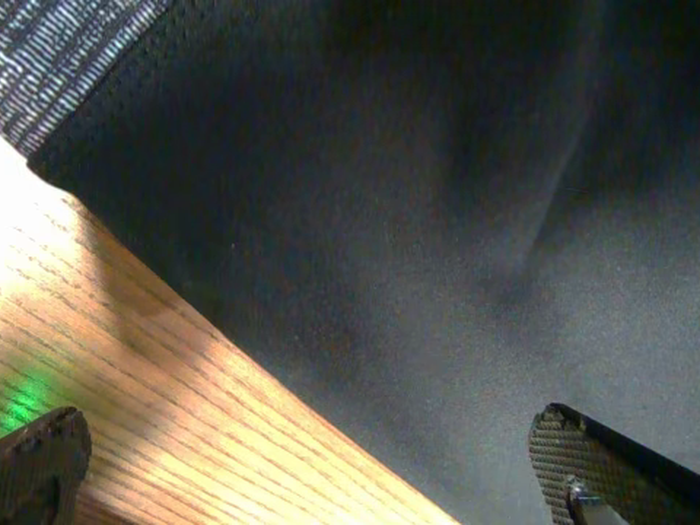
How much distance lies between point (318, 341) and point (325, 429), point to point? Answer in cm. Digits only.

3.8

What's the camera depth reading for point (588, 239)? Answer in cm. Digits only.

13.4

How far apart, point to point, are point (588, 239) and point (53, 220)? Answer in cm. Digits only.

13.4

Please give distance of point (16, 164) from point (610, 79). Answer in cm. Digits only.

12.9

